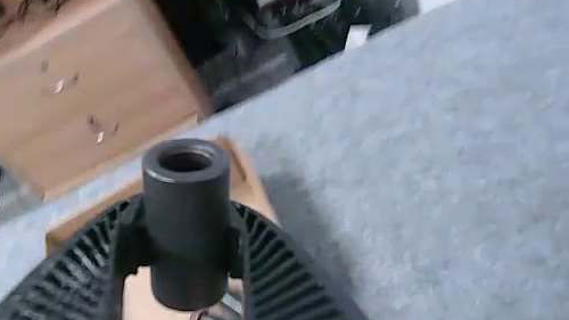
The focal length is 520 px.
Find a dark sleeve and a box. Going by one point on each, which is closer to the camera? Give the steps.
Dark sleeve: pixel (187, 178), depth: about 11.2 cm
Box: pixel (248, 182), depth: about 45.4 cm
Depths: 11.2 < 45.4
Answer: dark sleeve
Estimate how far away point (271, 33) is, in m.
1.59
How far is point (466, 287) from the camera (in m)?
0.34
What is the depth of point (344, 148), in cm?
44.5
